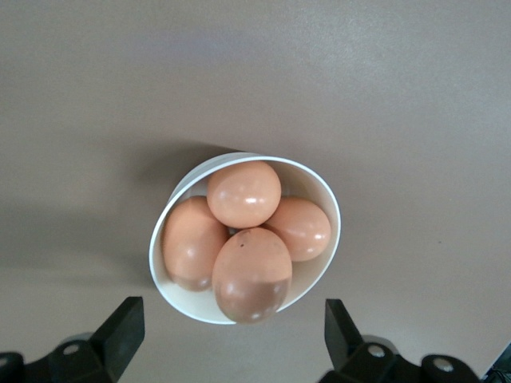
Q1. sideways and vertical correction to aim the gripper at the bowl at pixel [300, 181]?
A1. right 3.9 cm, up 6.3 cm

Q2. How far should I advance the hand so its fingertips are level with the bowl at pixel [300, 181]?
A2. 4.2 cm

